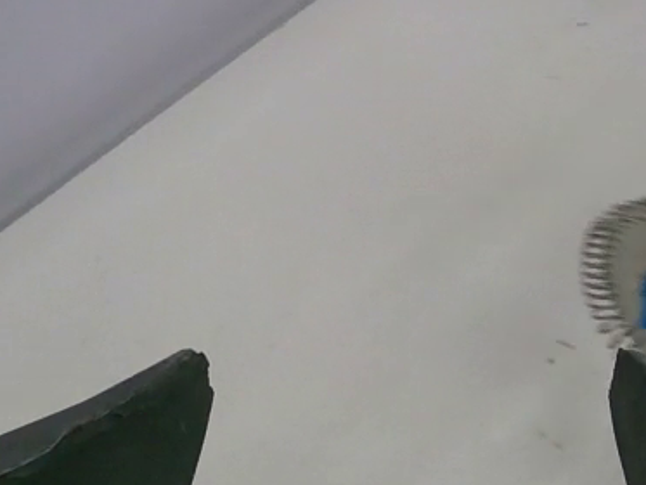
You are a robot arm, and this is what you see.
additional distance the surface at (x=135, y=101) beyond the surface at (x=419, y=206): 16.2 cm
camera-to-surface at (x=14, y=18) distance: 62.2 cm
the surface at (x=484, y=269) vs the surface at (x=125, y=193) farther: the surface at (x=125, y=193)
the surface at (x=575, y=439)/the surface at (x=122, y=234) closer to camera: the surface at (x=575, y=439)
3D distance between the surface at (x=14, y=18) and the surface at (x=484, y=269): 45.0 cm
